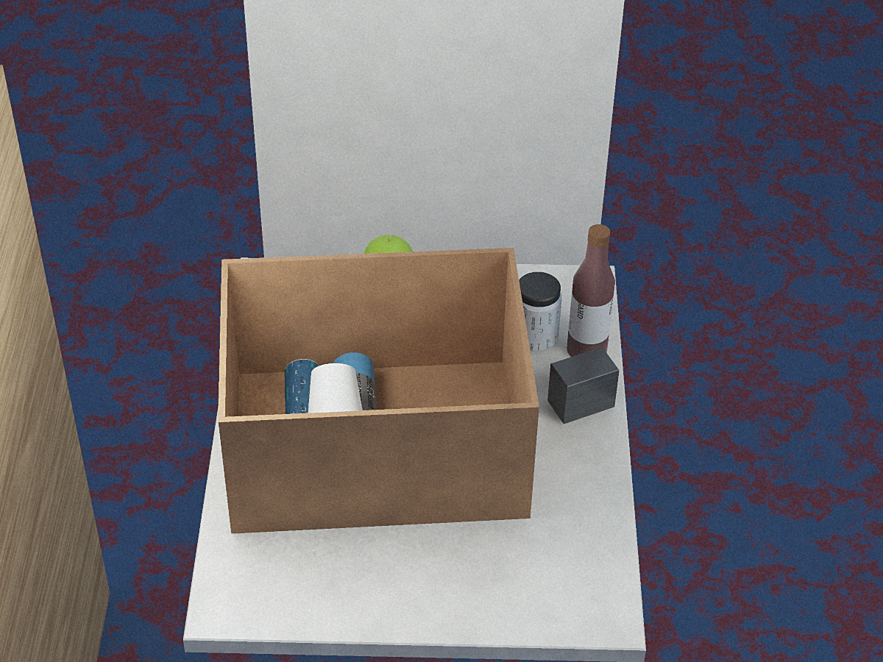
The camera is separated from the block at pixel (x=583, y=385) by 2.37 m.
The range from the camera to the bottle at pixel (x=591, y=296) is 2.40 m.
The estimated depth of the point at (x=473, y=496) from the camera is 2.24 m.
